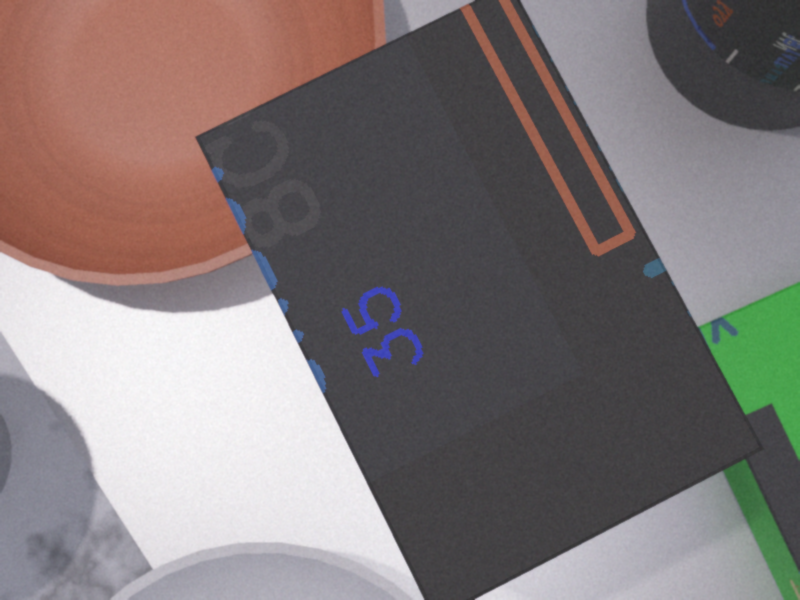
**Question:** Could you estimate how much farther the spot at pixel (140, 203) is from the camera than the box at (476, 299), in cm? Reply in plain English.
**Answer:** My estimate is 16.0 cm.

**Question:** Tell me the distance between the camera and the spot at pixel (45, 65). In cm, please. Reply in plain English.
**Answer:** Looks like 36.2 cm.

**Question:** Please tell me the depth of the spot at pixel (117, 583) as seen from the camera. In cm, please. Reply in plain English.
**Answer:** Somewhere near 34.5 cm.

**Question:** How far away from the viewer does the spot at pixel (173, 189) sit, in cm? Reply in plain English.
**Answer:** Looks like 35.6 cm.

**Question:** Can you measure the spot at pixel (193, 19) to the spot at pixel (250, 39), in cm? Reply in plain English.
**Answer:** Around 2.0 cm, point to point.

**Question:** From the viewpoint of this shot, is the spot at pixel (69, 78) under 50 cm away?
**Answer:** Yes

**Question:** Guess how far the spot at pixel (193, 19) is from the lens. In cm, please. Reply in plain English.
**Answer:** I'd estimate 36.4 cm.

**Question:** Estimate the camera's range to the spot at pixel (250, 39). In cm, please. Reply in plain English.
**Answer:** 36.3 cm or so.

